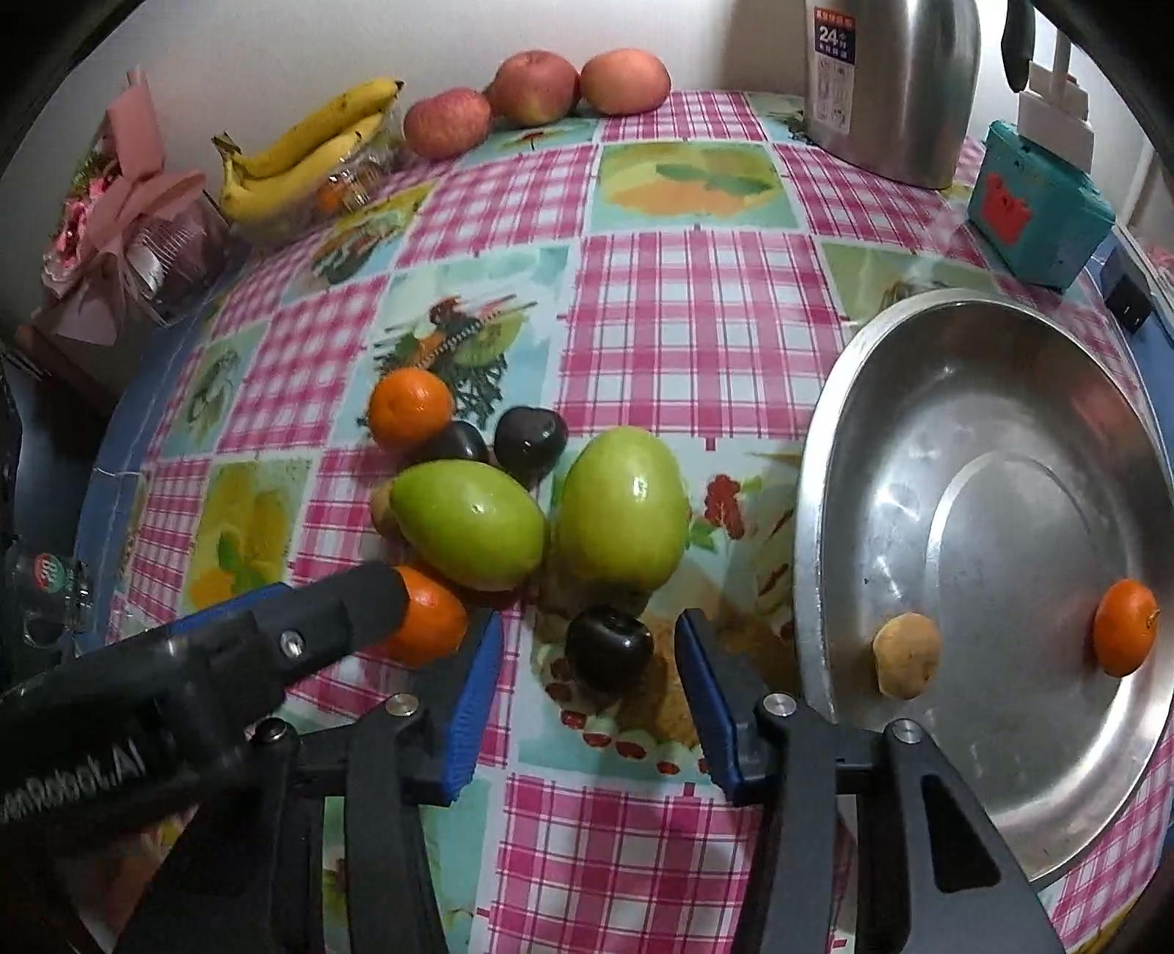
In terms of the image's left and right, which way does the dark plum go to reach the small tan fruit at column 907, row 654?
right
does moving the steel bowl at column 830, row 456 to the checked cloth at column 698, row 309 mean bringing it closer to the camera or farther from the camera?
farther
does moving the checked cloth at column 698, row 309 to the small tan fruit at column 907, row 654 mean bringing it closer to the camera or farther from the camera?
closer
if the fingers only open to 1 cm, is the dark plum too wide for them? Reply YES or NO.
YES
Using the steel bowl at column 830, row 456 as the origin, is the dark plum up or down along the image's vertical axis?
down
